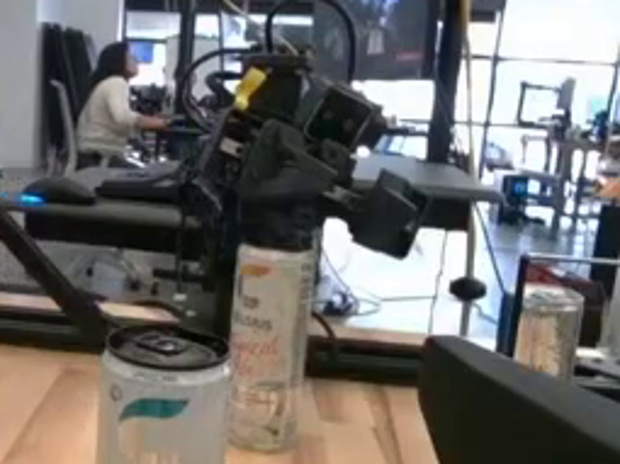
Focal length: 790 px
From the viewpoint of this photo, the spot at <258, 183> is 57.2 centimeters away.
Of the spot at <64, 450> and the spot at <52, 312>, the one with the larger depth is the spot at <52, 312>.
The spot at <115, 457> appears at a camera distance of 32.2 centimeters.
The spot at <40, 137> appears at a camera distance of 505.5 centimeters.
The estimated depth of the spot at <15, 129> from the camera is 502.7 centimeters.
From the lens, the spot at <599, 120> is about 518.6 centimeters away.
